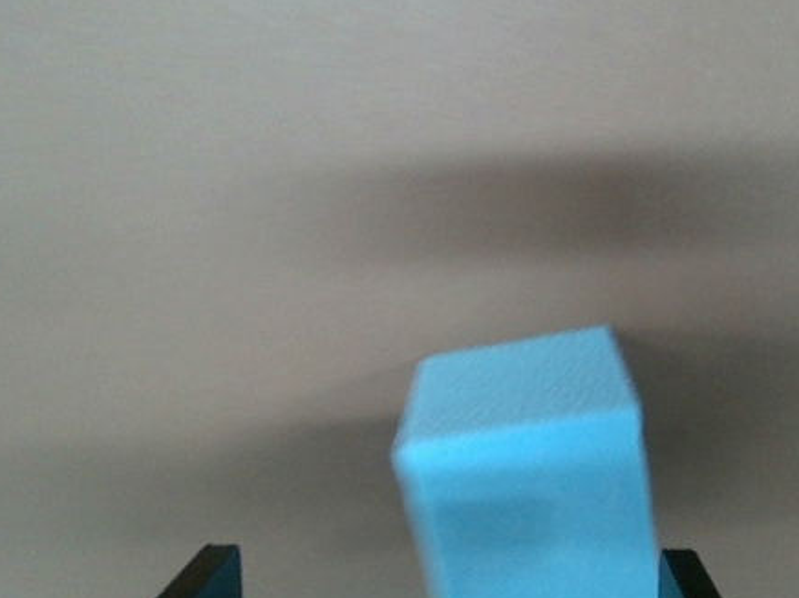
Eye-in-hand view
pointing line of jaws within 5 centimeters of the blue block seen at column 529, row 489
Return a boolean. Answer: True
